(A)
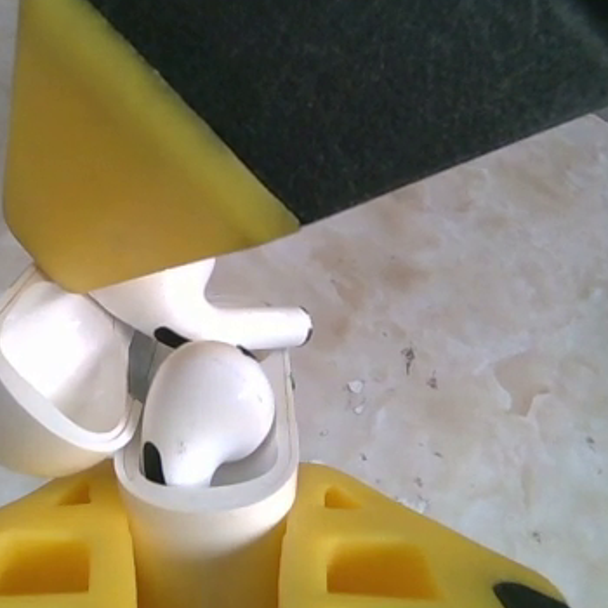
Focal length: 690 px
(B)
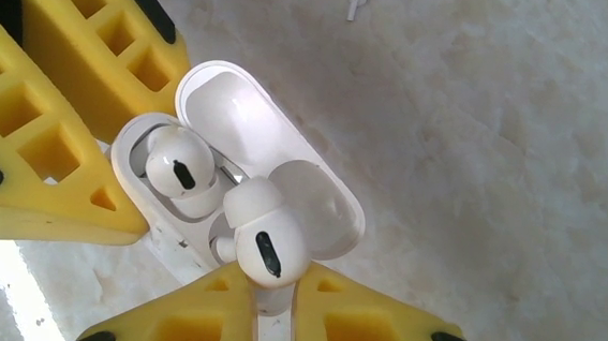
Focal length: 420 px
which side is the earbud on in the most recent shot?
left

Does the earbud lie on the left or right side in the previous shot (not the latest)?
left

